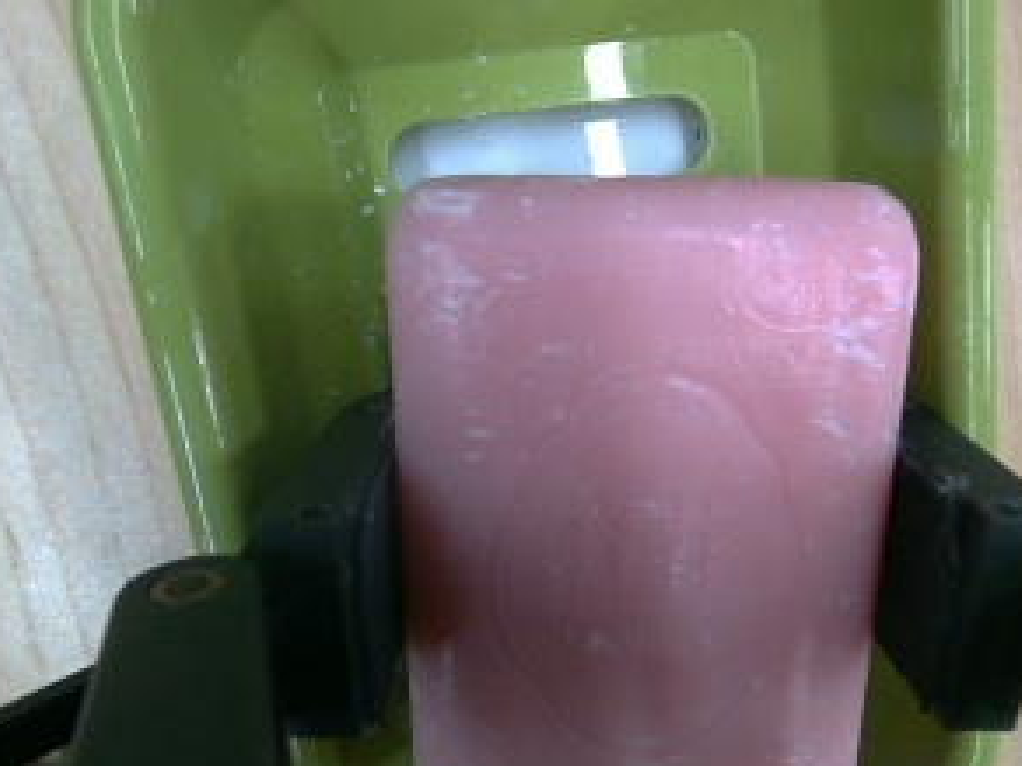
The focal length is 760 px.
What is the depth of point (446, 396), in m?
0.07
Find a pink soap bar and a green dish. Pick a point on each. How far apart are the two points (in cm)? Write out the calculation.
Pink soap bar: pixel (652, 323), depth ≈ 6.2 cm
Green dish: pixel (257, 96), depth ≈ 8.4 cm
Gap in the image plane ≈ 5.1 cm
Depth gap = 8.4 − 6.2 = 2.2 cm
Distance = √(gap in the image plane² + depth gap²) = √(5.1² + 2.2²) = 5.6 cm
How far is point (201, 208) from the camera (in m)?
0.08
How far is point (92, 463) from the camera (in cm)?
11.0
